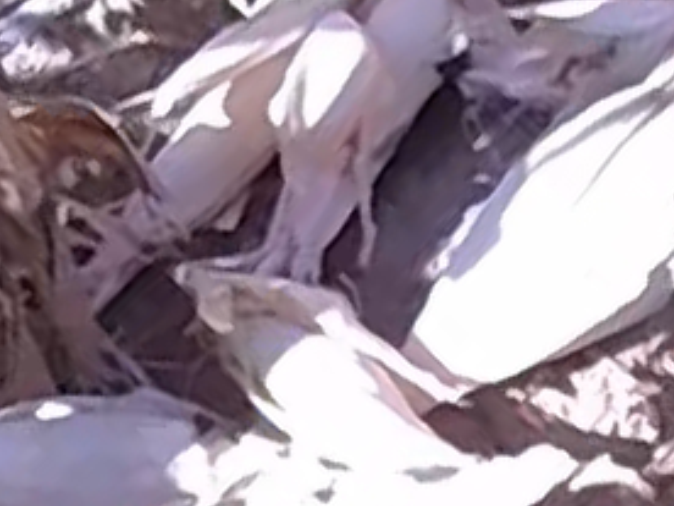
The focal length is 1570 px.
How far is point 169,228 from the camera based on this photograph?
982mm

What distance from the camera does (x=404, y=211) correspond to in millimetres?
984

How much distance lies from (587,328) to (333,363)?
135 millimetres

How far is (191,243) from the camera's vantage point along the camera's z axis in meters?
0.991

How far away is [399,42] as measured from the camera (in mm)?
1008

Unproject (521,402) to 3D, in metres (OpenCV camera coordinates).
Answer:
(0.100, 0.081, 0.858)

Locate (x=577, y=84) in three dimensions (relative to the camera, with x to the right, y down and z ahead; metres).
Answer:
(0.142, -0.099, 0.922)

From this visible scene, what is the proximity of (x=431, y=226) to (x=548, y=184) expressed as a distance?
0.150 meters

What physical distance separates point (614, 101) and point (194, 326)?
0.916 ft

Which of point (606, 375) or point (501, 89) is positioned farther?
point (501, 89)

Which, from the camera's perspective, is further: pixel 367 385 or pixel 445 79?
pixel 445 79

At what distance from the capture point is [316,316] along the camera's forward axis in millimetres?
853

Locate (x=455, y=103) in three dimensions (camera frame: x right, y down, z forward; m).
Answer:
(0.075, -0.094, 0.988)

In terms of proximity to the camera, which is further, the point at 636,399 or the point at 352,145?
the point at 352,145

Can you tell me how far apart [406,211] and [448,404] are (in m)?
0.168

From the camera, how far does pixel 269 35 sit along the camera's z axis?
978mm

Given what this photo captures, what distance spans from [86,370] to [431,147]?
0.253 m

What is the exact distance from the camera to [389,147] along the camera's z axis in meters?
0.981

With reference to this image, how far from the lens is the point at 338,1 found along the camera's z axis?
3.335ft

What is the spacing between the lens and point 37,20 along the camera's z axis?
103.1 centimetres

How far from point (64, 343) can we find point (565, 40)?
348 mm
